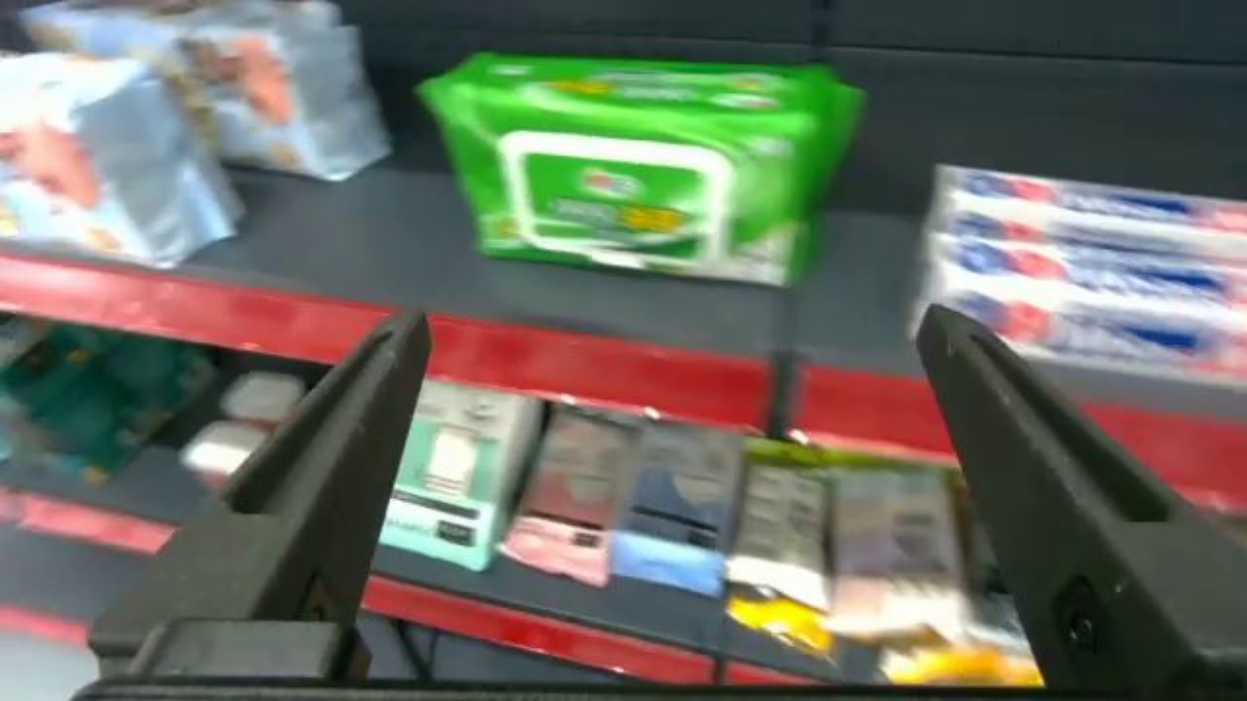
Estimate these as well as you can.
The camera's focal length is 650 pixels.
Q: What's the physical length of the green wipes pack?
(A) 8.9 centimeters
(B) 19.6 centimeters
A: B
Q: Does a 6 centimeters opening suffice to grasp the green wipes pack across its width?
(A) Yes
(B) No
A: B
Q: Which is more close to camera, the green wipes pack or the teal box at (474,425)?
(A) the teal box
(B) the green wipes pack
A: B
